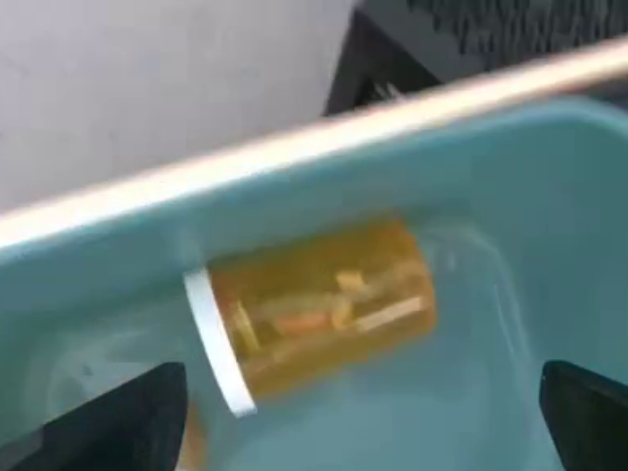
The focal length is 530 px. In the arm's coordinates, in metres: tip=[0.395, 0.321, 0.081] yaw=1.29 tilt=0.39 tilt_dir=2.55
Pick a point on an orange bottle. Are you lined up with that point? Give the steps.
Orange bottle: pixel (316, 308)
Spot straight below the gripper: (334, 362)
Gap right in the picture ≈ -0.006 m
Gap up in the picture ≈ 0.016 m
Picture right, in the arm's axes = (cos(yaw), sin(yaw)) = (cos(1.29), sin(1.29)) = (0.277, 0.961)
Picture up, in the arm's axes = (-sin(yaw), cos(yaw)) = (-0.961, 0.277)
Move = gap right × picture right + gap up × picture up = -0.006 × (0.277, 0.961) + 0.016 × (-0.961, 0.277) = (-0.017, -0.001) m
New position = tip + move = (0.395, 0.321) + (-0.017, -0.001) = (0.378, 0.320) m
Length of the move = √((-0.017)² + (-0.001)²) = 0.017 m
Lined up (within 0.02 m)? 0.017 < 0.02, so yes
